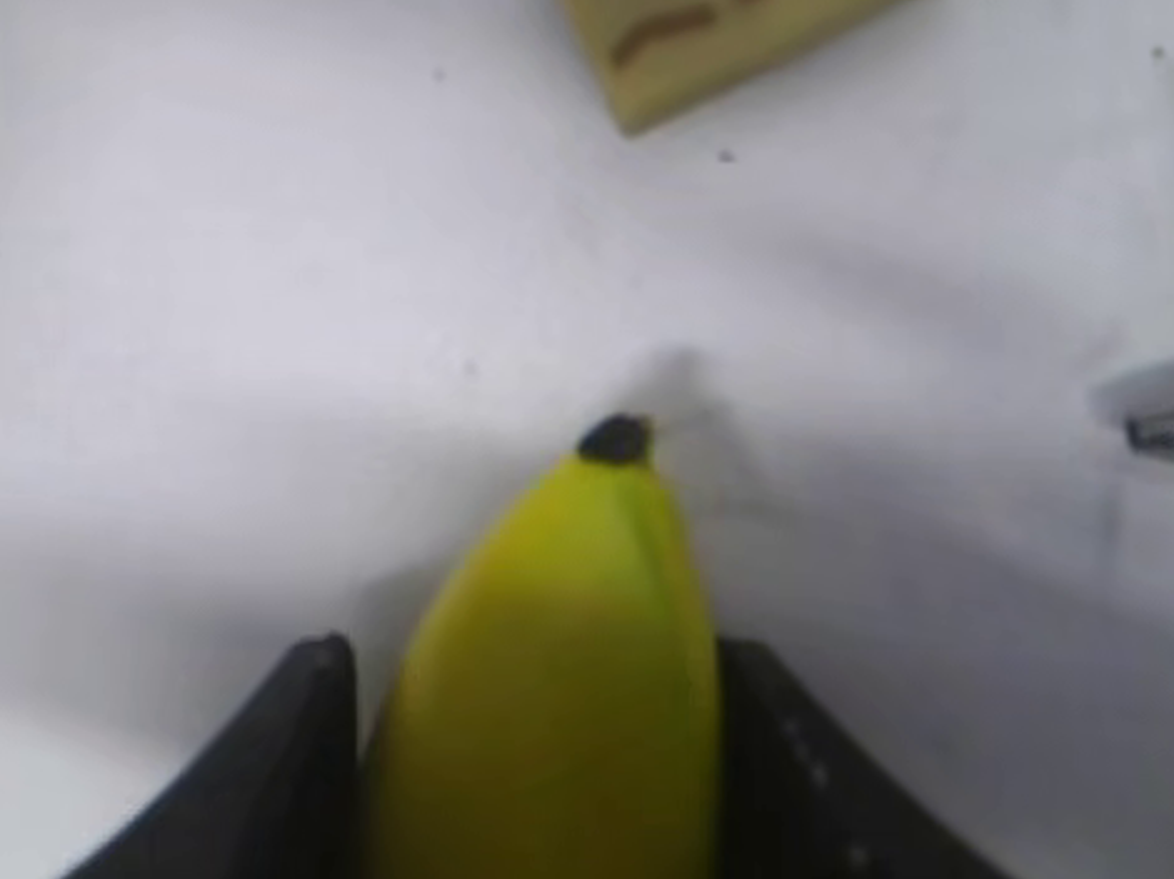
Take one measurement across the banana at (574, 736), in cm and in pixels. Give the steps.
Real size ≈ 2.9 cm
Endpoints: (377, 728), (719, 742)
Apparent size = √((719 − 377)² + (742 − 728)²) = 342 px
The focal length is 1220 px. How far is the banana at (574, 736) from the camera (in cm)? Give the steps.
Depth = focal length × real size ÷ apparent size = 1220 × 2.9 ÷ 342 = 10.3 cm
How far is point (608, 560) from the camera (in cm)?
10.6
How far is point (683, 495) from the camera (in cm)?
12.4
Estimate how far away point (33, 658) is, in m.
0.142
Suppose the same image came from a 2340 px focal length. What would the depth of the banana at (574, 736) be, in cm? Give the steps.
Depth = focal length × real size ÷ apparent size = 2340 × 2.9 ÷ 342 = 19.8 cm
